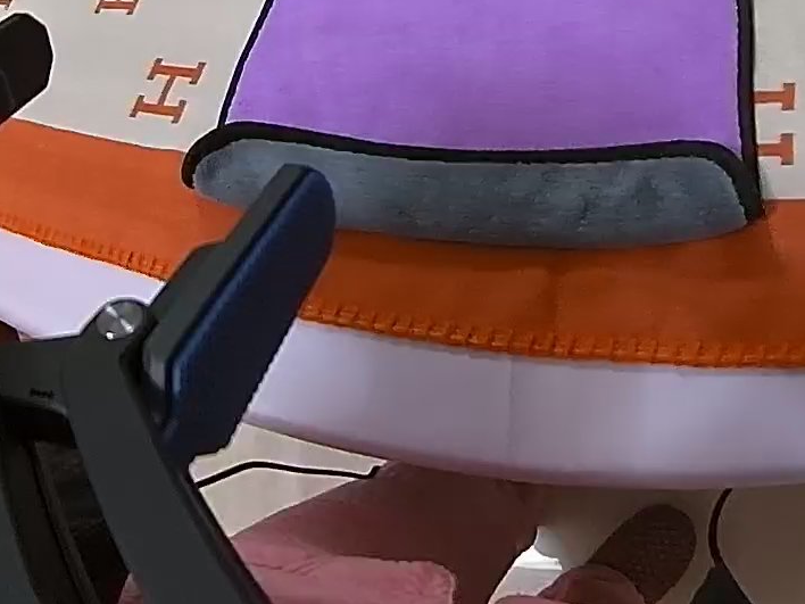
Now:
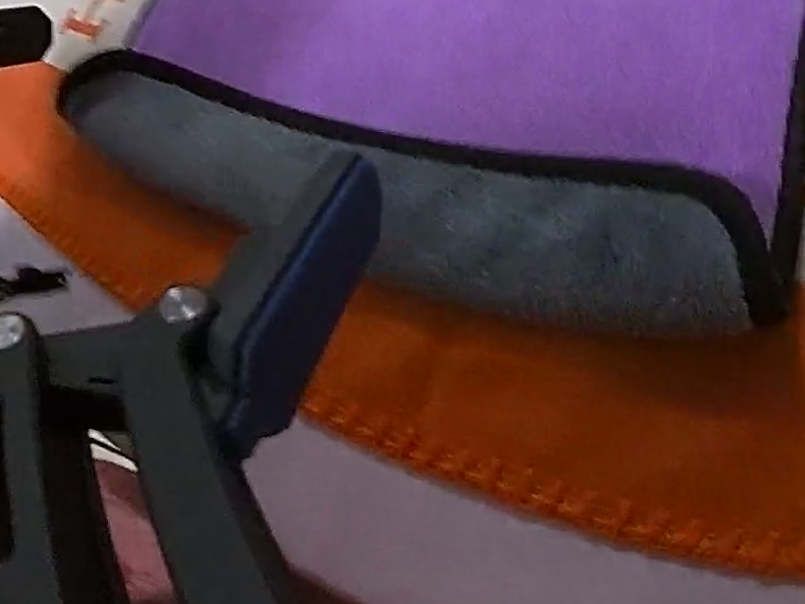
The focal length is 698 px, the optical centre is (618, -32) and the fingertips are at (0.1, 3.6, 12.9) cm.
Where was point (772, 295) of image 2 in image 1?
[754, 205]
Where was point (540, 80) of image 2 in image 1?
[587, 103]
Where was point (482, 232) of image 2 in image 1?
[574, 201]
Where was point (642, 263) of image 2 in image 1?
[680, 198]
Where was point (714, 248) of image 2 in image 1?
[721, 183]
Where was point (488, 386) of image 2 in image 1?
[596, 293]
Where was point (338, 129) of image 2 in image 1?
[450, 154]
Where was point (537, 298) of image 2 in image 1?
[619, 232]
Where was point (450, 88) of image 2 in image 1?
[526, 116]
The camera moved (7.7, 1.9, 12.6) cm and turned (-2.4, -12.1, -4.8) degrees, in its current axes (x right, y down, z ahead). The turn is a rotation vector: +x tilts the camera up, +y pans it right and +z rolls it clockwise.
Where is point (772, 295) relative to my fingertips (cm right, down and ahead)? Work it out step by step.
Match in image 1: (754, 205)
Lens distortion: significant, but it mostly cancels in the depth
Without the rotation = (754, 205) rotated by (2.4, 12.1, 4.8) degrees = (892, 204)
Parallax in x = 892 - 772 = 120 px
Pixels from centre = 892 - 618 = 274 px
Depth = (focal length × move right - pixels from centre × move ahead) / parallax = (698 × 7.7 - 274 × 12.6) / 120 = (5374.6 - 3452.4) / 120 = 1922.2 / 120 = 16.0 cm
Right of the camera ≈ 3.9 cm
Down from the camera ≈ 8.3 cm
From the fingertips = (right, down, depth) - fingertips = (3.9, 8.3, 16.0) - (0.1, 3.6, 12.9) = (3.8, 4.7, 3.1) cm
Would closing now pinch that exact spot? no
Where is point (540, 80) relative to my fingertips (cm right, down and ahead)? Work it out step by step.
Match in image 1: (587, 103)
Lens distortion: small
Without the rotation = (587, 103) rotated by (2.4, 12.1, 4.8) degrees = (725, 77)
Parallax in x = 725 - 540 = 185 px
Pixels from centre = 725 - 618 = 107 px
Depth = (focal length × move right - pixels from centre × move ahead) / parallax = (698 × 7.7 - 107 × 12.6) / 185 = (5374.6 - 1348.2) / 185 = 4026.4 / 185 = 21.8 cm
Right of the camera = (x - centre x) × depth / focal length = (540 - 618) × 21.8 / 698 = -2.4 cm
Down from the camera = (y - centre y) × depth / focal length = (80 - (-32)) × 21.8 / 698 = 3.5 cm
From the fingertips = (right, down, depth) - fingertips = (-2.4, 3.5, 21.8) - (0.1, 3.6, 12.9) = (-2.5, -0.1, 8.9) cm
Would closing now pinch that exact spot? no
